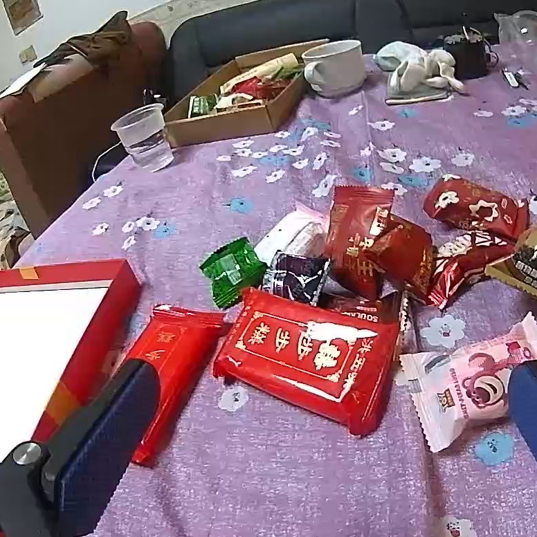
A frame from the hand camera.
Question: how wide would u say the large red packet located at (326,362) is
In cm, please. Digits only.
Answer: 5.3

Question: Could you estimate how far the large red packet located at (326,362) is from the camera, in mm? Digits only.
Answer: 207

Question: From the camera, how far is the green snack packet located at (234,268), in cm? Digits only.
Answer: 29.6

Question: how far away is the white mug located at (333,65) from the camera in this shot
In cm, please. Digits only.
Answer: 54.1

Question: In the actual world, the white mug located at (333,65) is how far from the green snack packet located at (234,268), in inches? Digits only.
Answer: 14.2

